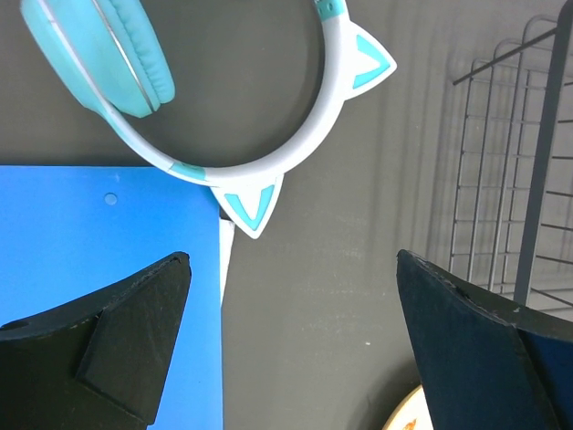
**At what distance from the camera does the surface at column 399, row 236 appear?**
Estimated at 32.2 cm.

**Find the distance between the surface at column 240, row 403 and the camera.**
Looks like 30.7 cm.

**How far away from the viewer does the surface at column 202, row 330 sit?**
About 28.3 cm.

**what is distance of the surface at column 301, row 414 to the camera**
It's 32.5 cm away.

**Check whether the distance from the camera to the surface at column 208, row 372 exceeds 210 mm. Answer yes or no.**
yes

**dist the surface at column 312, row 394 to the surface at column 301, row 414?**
I'd say 2.1 cm.

